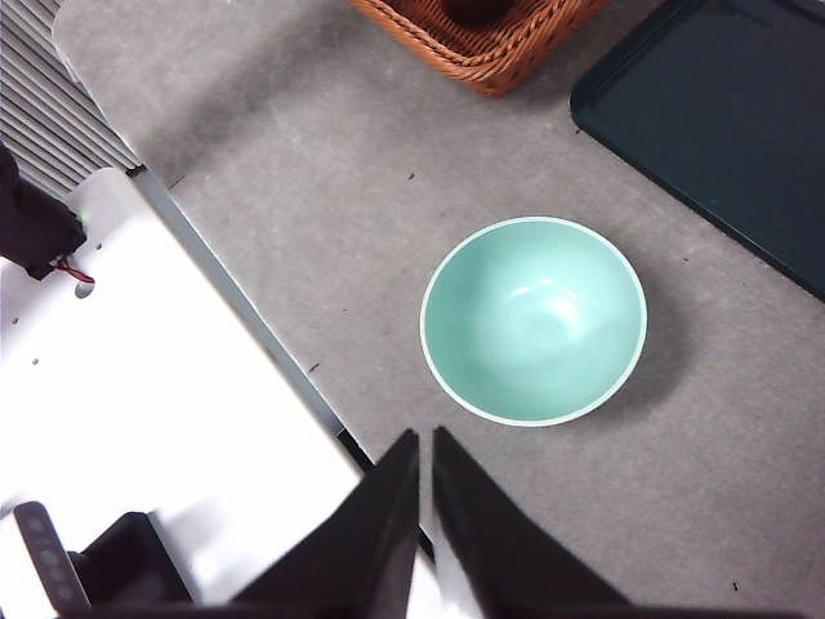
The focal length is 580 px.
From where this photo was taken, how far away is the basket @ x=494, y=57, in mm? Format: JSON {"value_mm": 371}
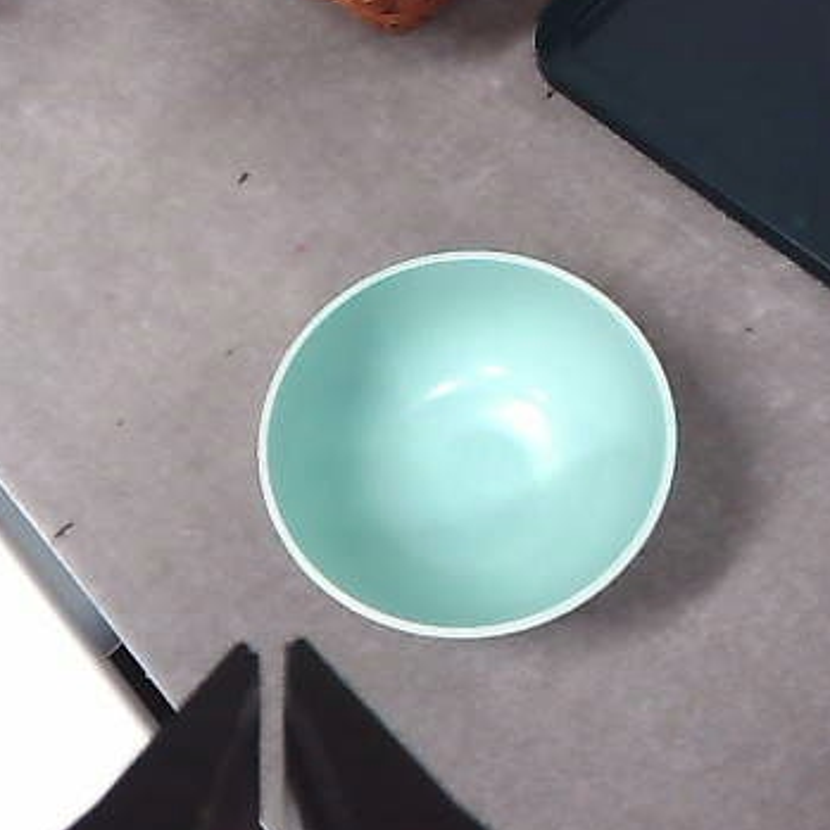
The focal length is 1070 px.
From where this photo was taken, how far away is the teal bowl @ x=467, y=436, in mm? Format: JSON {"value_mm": 368}
